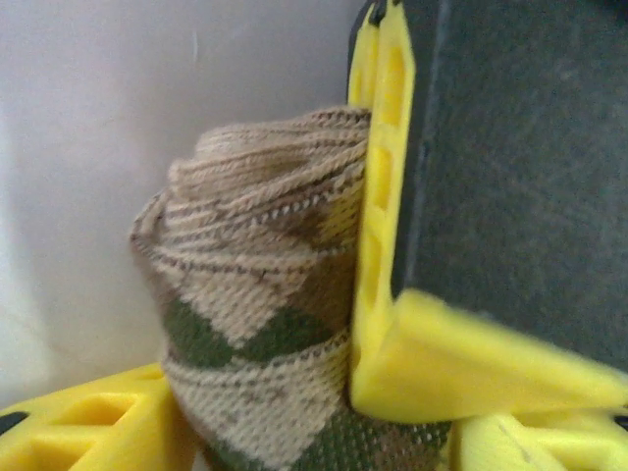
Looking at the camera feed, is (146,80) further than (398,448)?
Yes

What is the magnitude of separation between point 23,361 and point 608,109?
0.329 feet

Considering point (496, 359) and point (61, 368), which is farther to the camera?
point (61, 368)

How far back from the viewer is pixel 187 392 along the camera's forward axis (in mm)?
62

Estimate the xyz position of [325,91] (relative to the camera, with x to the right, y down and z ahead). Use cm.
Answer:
(0.4, -4.1, 11.0)

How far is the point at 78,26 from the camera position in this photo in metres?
0.08

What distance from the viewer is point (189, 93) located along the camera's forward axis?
9.0cm

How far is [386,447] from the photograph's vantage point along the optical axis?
2.49 inches

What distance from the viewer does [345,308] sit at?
2.44 inches

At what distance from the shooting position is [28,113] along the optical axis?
74 millimetres

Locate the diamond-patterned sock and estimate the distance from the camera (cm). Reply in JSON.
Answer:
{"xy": [256, 295], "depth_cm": 5.7}

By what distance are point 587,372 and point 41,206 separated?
9.4 cm

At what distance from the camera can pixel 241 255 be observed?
5.7cm

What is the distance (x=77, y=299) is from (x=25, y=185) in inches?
0.97

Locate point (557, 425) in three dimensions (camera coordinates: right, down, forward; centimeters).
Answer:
(4.1, 3.2, 6.4)

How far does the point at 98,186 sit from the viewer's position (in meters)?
0.08

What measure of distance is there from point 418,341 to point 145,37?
85 mm
